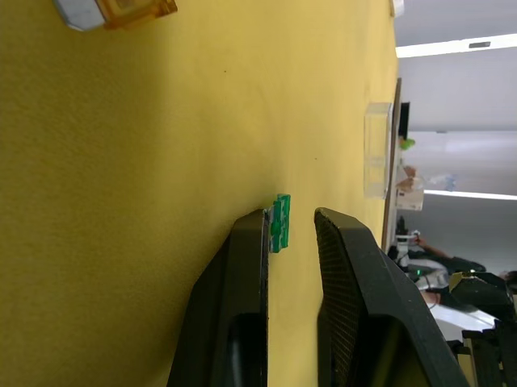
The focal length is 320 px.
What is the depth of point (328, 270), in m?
0.09
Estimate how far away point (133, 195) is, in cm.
6.0
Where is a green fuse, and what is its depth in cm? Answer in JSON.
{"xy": [280, 223], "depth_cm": 10.6}
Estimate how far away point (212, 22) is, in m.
0.07
